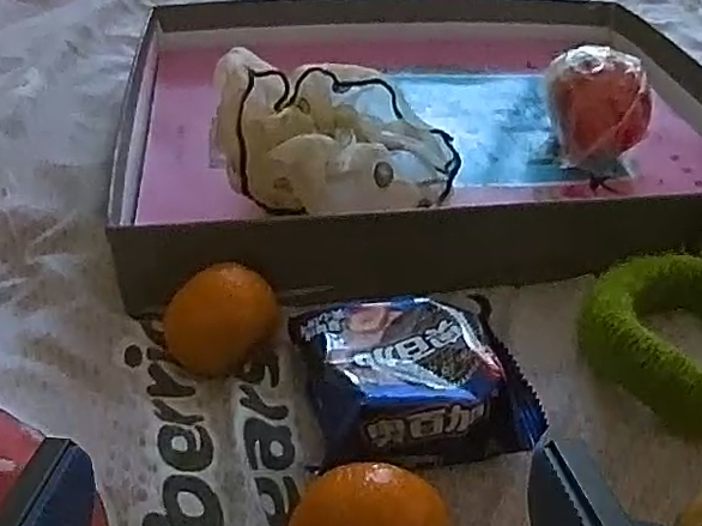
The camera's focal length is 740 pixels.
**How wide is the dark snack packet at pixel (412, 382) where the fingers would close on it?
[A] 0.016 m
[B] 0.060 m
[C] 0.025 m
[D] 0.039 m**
B

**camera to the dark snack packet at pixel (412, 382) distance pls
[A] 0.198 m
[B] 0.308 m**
A

